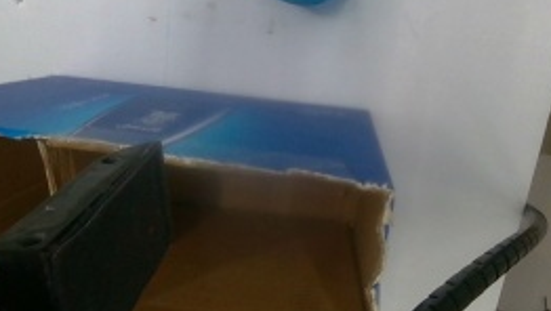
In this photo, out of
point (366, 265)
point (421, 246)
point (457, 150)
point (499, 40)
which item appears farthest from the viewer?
point (421, 246)

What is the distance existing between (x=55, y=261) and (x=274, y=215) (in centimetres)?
31.5

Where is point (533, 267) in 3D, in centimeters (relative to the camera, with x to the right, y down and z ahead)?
(65.2, 28.6, 110.8)

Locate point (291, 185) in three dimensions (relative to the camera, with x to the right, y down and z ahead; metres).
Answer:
(0.014, 0.024, 0.371)

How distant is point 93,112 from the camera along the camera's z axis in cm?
25.6

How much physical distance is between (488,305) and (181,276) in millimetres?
276

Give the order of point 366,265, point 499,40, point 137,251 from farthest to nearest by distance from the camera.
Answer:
point 499,40, point 366,265, point 137,251

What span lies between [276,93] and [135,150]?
0.265 m

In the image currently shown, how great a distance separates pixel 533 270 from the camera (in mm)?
1110

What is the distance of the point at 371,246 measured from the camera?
0.239m

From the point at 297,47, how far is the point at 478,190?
0.608 ft

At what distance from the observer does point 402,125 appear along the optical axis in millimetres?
350

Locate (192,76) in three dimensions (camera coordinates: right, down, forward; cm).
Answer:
(-6.3, -6.1, 35.8)

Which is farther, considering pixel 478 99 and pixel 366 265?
pixel 478 99

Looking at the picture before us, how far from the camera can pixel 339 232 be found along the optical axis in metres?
0.354

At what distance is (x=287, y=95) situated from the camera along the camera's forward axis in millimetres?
354

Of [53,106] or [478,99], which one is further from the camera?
[478,99]

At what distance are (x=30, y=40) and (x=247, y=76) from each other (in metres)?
0.170

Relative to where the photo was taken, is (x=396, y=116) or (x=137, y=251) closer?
(x=137, y=251)

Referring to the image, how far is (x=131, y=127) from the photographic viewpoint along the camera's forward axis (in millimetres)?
232

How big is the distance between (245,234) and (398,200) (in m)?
0.127

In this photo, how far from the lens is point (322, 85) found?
348 mm

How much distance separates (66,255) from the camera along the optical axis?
66 millimetres
